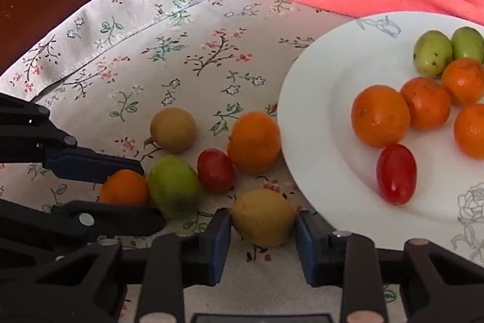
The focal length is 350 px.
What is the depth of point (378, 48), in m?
0.237
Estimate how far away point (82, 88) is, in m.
0.276
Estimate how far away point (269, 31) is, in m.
0.281
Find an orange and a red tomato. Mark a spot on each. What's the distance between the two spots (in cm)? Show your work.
Orange: at (379, 109), depth ≈ 17.3 cm
Red tomato: at (395, 168), depth ≈ 16.1 cm
Offset in the image plane ≈ 3.0 cm
Depth offset = 17.3 - 16.1 = 1.2 cm
Straight-line distance = √(offset in the image plane² + depth offset²) = √(3.0² + 1.2²) = 3.2 cm
